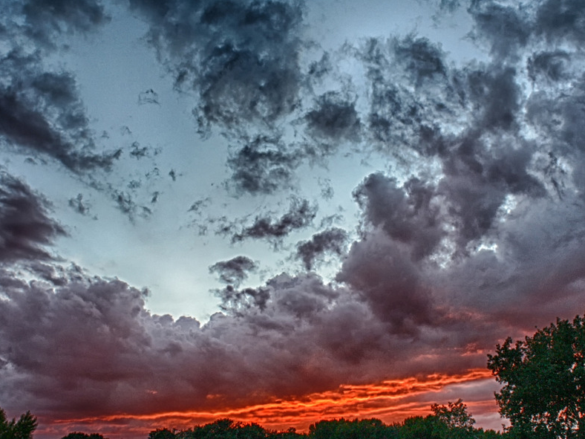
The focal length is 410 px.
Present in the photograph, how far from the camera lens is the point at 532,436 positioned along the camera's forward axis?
34489 mm

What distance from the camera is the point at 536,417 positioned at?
116 feet

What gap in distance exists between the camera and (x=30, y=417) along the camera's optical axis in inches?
2210

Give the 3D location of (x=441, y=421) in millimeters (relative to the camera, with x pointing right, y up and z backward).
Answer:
(16396, -22165, -45575)

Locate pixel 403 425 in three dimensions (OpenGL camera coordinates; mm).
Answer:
(21138, -39036, -78814)

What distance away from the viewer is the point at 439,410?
45463 mm

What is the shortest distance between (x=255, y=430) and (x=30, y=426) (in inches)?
1338

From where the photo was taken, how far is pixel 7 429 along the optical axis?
5333 centimetres

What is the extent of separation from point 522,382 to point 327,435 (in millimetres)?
51882

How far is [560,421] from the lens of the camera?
34.2 metres

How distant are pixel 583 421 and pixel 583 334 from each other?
689 centimetres

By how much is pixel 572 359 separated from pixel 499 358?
19.9ft

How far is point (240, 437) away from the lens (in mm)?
68739

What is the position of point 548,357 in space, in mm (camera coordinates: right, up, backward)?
(21600, -11598, -34872)

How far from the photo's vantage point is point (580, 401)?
1317 inches

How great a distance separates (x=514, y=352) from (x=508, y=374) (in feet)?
8.22

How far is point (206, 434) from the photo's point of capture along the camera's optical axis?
6929cm
